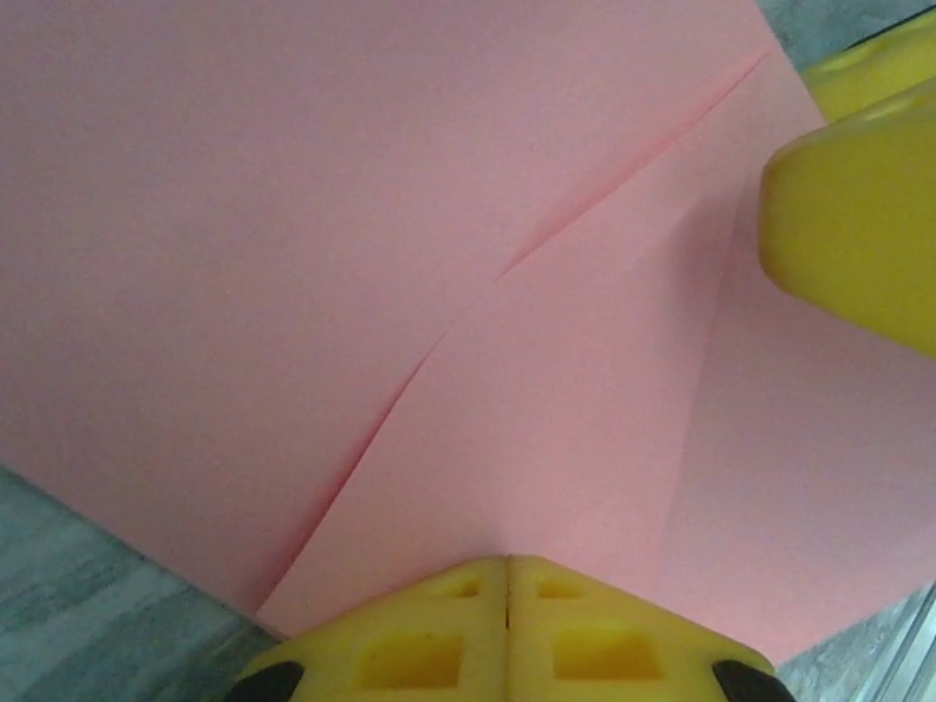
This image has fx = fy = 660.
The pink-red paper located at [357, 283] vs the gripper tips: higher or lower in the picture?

higher

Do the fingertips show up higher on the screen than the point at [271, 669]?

yes

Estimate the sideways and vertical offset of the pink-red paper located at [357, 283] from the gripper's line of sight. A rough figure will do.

1in left, then 2in up

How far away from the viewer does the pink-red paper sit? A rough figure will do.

3in

